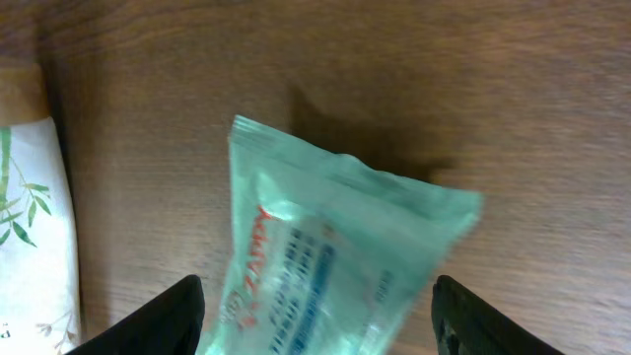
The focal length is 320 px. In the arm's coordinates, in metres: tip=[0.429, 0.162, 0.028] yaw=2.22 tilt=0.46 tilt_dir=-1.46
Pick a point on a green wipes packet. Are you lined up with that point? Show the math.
Green wipes packet: pixel (347, 230)
Where the gripper would land: (313, 292)
Offset right in the image ≈ 0.008 m
Offset up in the image ≈ 0.019 m
Image right, in the arm's axes = (cos(yaw), sin(yaw)) = (cos(2.22), sin(2.22)) = (-0.605, 0.797)
Image up, in the arm's axes = (-sin(yaw), cos(yaw)) = (-0.797, -0.605)
Move = offset right × image right + offset up × image up = 0.008 × (-0.605, 0.797) + 0.019 × (-0.797, -0.605) = (-0.020, -0.005) m
Target = tip + move = (0.429, 0.162) + (-0.020, -0.005) = (0.409, 0.157) m
Distance to move = √((-0.020)² + (-0.005)²) = 0.021 m
Lined up (within 0.02 m)? 0.021 ≥ 0.02, so no
